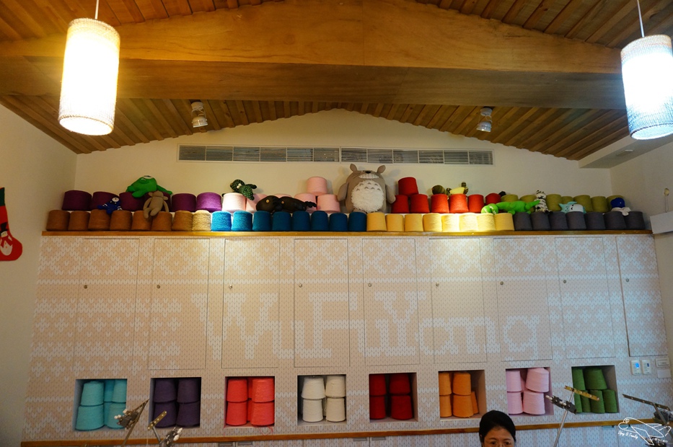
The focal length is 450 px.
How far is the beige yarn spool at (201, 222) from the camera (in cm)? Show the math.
Edges: (201, 209), (201, 231)
Real size ≈ 18.6 cm
Size in pixels = 231 - 209 = 22 px
Depth = focal length * real size / size in pixels = 450 * 18.6 / 22 = 380.5 cm
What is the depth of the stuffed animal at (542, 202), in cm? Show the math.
Edges: (541, 190), (541, 212)
Real size ≈ 19.0 cm
Size in pixels = 212 - 190 = 22 px
Depth = focal length * real size / size in pixels = 450 * 19.0 / 22 = 388.6 cm
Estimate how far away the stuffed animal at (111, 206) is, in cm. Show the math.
Edges: (97, 208), (119, 198)
Real size ≈ 20.3 cm
Size in pixels = sqrt((119 - 97)^2 + (208 - 198)^2) = 24 px
Depth = focal length * real size / size in pixels = 450 * 20.3 / 24 = 380.6 cm
